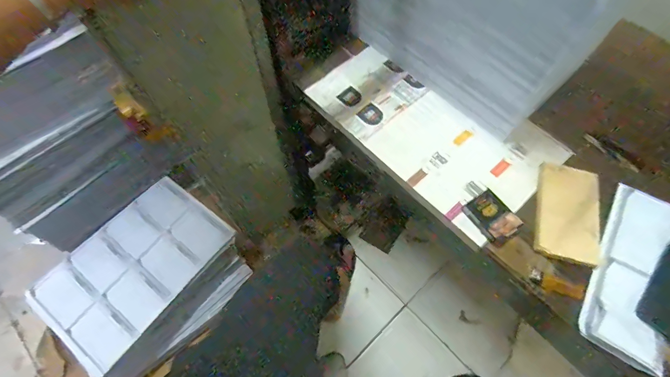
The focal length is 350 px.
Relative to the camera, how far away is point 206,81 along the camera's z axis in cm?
95.3

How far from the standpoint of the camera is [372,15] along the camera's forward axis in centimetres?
75.5

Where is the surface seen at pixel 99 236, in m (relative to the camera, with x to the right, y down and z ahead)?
(-0.628, 0.128, 0.941)

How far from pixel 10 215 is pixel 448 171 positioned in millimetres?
995

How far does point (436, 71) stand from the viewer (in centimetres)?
77.7

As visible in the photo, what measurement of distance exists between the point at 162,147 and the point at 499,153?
34.50 inches

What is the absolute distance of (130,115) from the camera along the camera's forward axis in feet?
2.874

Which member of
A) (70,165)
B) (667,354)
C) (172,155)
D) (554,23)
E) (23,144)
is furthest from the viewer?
(172,155)

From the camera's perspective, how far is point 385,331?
1047 mm

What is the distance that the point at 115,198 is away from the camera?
1.015 meters

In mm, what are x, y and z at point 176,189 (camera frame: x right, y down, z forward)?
(-441, 2, 983)

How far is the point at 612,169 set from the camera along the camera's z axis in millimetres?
655

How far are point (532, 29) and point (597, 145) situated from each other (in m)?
0.257

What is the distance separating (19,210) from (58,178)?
113 mm

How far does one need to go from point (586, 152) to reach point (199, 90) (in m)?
0.917

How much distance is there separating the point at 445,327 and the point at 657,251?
58.9 centimetres

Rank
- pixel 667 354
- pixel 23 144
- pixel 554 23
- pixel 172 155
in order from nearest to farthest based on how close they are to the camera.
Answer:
pixel 667 354
pixel 554 23
pixel 23 144
pixel 172 155

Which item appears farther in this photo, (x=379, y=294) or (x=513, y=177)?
(x=379, y=294)

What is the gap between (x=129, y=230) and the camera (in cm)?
95.4

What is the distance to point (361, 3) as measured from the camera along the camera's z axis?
2.429 feet

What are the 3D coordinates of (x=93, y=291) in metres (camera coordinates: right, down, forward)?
(-0.600, 0.255, 0.879)

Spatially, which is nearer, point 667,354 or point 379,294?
point 667,354

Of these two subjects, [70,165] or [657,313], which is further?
[70,165]
